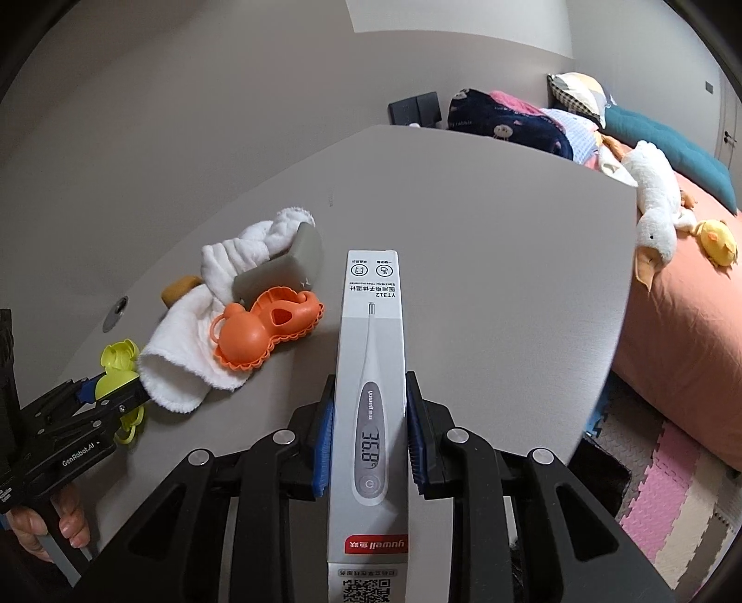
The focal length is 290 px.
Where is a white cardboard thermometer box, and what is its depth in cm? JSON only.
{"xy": [367, 530], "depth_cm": 7.1}
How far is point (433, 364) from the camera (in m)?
0.16
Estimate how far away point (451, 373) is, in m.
0.15
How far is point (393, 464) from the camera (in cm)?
8.5
